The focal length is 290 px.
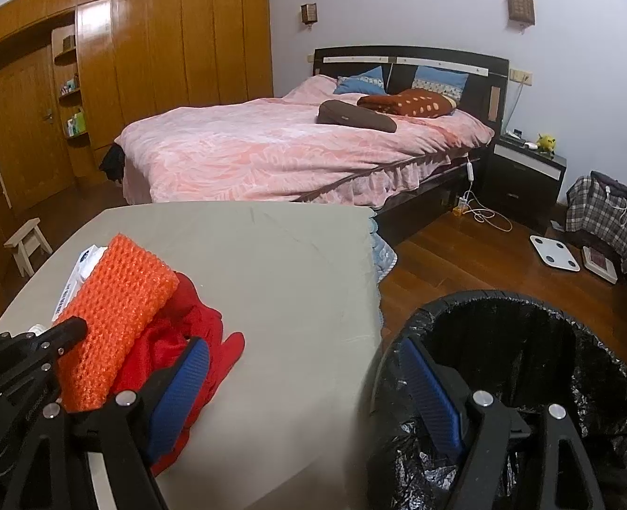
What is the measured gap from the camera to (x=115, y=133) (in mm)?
2254

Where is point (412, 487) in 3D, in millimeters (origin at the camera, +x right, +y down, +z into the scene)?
(56, 128, 114)

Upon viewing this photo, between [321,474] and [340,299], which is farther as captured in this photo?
[340,299]

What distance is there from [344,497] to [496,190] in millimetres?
1867

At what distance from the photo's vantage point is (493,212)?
156.7cm

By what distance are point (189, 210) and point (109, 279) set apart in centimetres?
32.4

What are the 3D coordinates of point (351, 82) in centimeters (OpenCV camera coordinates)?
(31.6, -139.7, 202.9)

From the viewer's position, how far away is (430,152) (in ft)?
3.67

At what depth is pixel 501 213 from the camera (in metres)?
1.54

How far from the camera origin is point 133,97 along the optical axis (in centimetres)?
220.7

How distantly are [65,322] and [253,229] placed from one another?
305mm

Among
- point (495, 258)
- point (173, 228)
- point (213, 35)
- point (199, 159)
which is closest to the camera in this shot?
point (173, 228)

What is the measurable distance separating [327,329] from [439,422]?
0.20 metres

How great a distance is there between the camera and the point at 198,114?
59.53 inches

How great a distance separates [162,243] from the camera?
39.9 centimetres

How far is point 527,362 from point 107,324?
0.43 metres

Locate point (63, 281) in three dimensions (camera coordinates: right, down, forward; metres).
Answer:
(-0.396, 0.037, 0.328)

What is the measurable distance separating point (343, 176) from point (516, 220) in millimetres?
1331

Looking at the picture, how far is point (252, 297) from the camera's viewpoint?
30.6cm

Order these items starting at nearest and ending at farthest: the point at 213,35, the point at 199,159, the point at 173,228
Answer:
the point at 173,228 < the point at 199,159 < the point at 213,35

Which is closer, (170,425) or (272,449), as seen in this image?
(170,425)

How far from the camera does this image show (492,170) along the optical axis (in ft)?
4.87

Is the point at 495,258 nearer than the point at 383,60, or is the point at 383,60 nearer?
the point at 495,258
